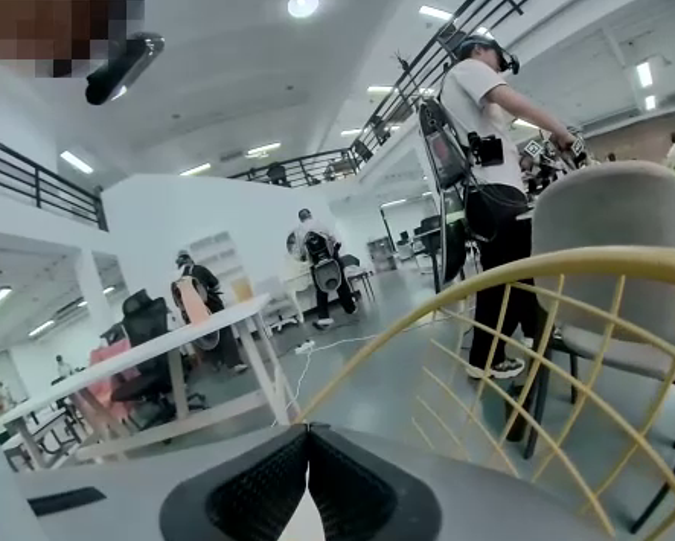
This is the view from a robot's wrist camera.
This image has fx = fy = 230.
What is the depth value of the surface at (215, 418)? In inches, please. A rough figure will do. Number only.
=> 24
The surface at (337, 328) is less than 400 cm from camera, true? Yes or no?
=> Yes
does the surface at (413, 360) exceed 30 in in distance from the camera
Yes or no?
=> Yes
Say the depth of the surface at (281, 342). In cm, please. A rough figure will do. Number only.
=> 284
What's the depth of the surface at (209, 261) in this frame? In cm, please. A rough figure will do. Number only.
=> 340
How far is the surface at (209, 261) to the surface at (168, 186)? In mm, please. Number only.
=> 1553
